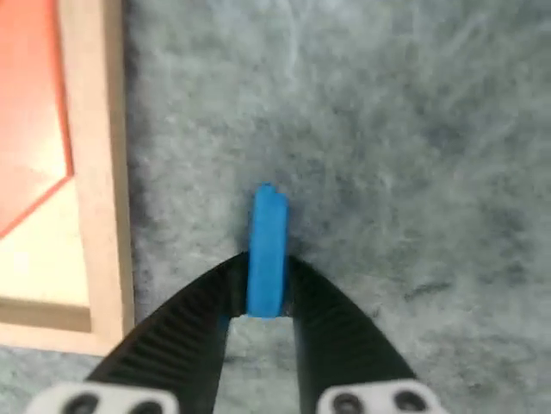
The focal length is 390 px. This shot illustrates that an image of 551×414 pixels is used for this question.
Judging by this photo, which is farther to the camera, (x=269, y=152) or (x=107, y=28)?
(x=269, y=152)

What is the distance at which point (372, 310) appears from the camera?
0.407 ft

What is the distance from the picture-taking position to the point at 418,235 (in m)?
0.11

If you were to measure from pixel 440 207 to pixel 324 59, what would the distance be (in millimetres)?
51

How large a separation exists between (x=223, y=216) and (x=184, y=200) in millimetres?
12

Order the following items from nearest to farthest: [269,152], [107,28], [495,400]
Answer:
[107,28] < [269,152] < [495,400]

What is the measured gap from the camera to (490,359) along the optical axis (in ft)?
0.43

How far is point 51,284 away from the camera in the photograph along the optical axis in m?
0.12

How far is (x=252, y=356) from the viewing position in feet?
0.45

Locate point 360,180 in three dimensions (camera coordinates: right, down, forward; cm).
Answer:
(2.1, -0.7, 10.5)

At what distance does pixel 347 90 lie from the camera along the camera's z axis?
3.69 inches

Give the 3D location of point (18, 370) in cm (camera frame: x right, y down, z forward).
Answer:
(-9.7, 6.0, 14.2)

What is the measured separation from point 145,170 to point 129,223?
0.02 m

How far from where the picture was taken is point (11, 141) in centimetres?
9.1

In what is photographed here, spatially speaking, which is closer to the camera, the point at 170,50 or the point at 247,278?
the point at 170,50

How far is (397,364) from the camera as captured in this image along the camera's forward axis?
3.27 inches

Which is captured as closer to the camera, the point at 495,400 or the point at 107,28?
the point at 107,28

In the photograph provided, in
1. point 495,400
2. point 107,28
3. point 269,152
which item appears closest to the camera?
point 107,28

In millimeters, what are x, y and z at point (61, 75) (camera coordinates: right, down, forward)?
(-48, -29, 85)

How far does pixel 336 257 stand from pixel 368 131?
0.04 m

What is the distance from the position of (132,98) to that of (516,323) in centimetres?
13.2

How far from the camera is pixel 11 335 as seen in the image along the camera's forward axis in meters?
0.12

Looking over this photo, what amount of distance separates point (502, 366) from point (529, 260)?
44 millimetres
